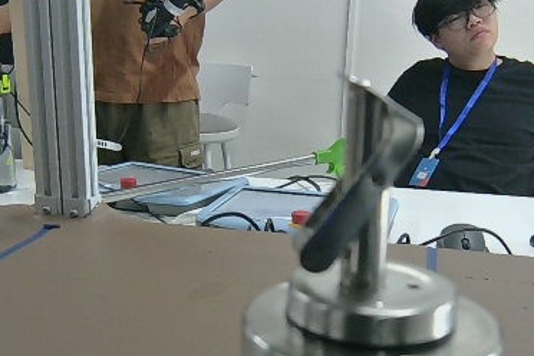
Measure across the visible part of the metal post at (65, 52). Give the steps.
True size ≈ 6.6 cm
Edges: (26, 54), (90, 51)
Size in pixels = √((90 - 26)² + (54 - 51)²) = 64 px
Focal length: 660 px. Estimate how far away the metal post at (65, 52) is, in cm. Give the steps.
Depth = focal length × true size / size in pixels = 660 × 6.6 / 64 = 68.1 cm
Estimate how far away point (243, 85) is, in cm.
238.1
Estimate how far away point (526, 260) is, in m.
0.665
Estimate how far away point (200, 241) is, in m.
0.687
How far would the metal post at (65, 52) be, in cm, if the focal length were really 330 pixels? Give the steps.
Depth = focal length × true size / size in pixels = 330 × 6.6 / 64 = 34.0 cm
